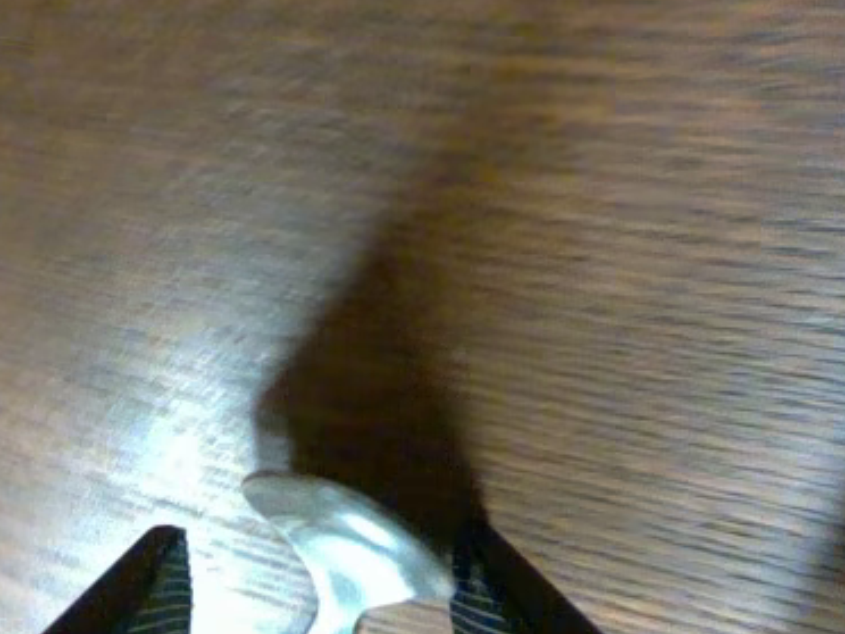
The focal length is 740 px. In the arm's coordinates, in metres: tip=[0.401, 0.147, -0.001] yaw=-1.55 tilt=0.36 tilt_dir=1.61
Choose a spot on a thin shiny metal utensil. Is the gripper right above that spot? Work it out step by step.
Thin shiny metal utensil: at (373, 564)
Going straight down, the gripper lands at: (336, 529)
Error right in the picture ≈ 0.005 m
Error up in the picture ≈ -0.005 m
Picture right, in the arm's axes = (cos(yaw), sin(yaw)) = (cos(-1.55), sin(-1.55)) = (0.021, -1.000)
Picture up, in the arm's axes = (-sin(yaw), cos(yaw)) = (1.000, 0.021)
Move = error right × picture right + error up × picture up = 0.005 × (0.021, -1.000) + (-0.005) × (1.000, 0.021) = (-0.005, -0.005) m
Goal = tip + move = (0.401, 0.147) + (-0.005, -0.005) = (0.396, 0.142) m
Distance to move = √((-0.005)² + (-0.005)²) = 0.007 m
Lined up (within 0.02 m)? 0.007 < 0.02, so yes
